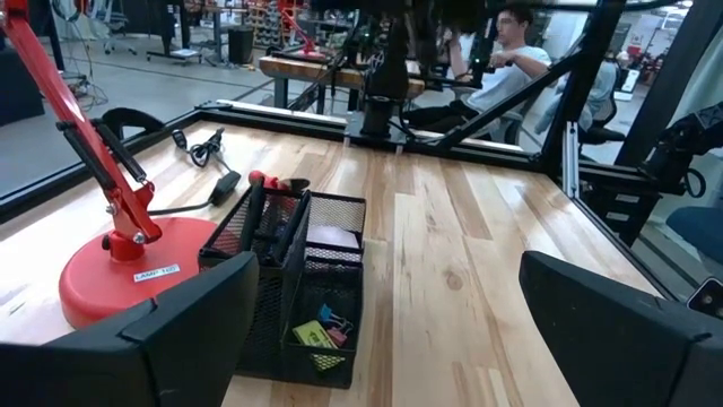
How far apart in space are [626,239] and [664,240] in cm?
173.0

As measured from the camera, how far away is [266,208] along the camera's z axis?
293 mm

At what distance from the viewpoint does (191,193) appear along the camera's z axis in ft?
1.617

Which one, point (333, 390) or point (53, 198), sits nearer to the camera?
point (333, 390)

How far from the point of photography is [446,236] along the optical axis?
0.486 m

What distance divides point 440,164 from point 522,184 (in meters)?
0.159

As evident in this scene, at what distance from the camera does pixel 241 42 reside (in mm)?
4804

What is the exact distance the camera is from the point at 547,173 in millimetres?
752

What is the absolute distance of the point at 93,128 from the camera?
0.985 ft

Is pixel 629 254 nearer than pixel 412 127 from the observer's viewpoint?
Yes

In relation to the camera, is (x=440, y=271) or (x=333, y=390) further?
(x=440, y=271)

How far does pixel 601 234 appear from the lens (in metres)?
0.548

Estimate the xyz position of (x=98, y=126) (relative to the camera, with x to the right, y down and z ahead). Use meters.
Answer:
(-0.224, -0.068, 0.306)

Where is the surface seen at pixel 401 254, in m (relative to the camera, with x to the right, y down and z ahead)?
(0.045, 0.057, 0.434)

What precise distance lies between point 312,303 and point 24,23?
33.9 cm

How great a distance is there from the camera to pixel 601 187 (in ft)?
2.480

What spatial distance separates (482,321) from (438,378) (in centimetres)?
8.8
